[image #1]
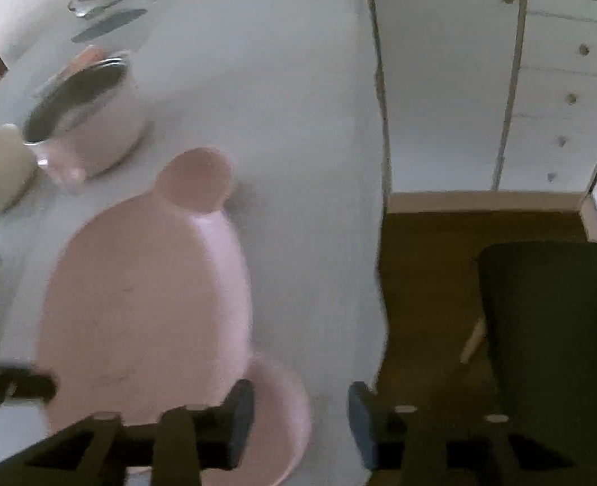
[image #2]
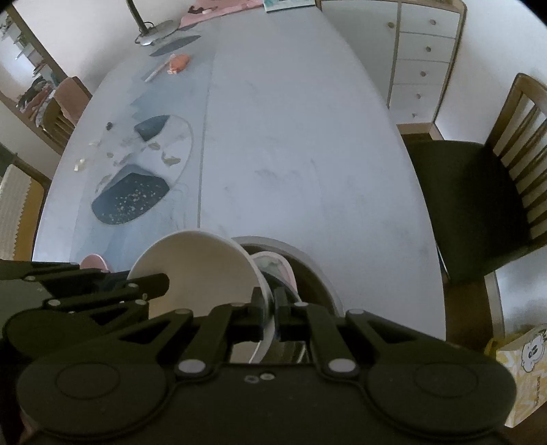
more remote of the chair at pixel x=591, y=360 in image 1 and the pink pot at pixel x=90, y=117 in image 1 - The chair
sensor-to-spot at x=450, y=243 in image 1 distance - 111.9 centimeters
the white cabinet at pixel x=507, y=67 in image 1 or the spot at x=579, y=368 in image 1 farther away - The white cabinet at pixel x=507, y=67 in image 1
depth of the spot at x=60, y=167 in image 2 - 50.9 centimeters
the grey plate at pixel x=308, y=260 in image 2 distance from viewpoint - 23.5 centimeters
